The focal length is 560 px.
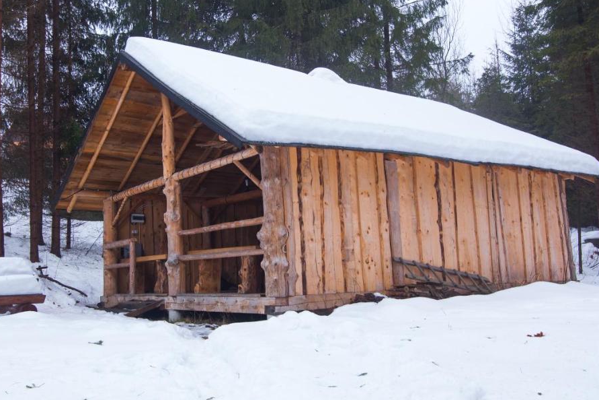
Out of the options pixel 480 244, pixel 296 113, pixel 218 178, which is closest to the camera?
pixel 296 113

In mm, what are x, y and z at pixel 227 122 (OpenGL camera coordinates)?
(-916, 975, -7086)

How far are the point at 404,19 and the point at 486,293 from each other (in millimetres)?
14452

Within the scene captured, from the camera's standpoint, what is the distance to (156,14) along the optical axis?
847 inches

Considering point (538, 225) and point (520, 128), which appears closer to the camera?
point (538, 225)

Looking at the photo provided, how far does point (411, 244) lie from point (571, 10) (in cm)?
1556

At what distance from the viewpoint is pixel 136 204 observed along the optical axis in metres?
12.9

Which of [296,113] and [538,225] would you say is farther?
[538,225]

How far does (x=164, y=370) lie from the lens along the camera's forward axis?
4.71 m

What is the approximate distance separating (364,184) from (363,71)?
13010 millimetres

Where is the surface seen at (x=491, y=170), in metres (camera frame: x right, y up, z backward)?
(3.57, 0.56, -10.92)

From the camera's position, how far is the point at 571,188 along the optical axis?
28.0 m

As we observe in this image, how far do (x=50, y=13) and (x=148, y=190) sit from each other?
9.62m

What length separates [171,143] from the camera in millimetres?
9650

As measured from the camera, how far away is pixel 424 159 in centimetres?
977

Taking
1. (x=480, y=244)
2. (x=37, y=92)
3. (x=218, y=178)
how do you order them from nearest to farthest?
(x=480, y=244)
(x=218, y=178)
(x=37, y=92)

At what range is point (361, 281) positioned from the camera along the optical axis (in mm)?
8578

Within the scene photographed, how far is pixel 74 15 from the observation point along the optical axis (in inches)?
747

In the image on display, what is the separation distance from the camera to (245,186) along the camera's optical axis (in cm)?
1337

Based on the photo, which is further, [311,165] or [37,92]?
[37,92]

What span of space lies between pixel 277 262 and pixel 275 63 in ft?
44.7

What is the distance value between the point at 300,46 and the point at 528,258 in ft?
39.8

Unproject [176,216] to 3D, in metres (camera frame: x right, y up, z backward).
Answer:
(-2.12, -0.28, -9.52)
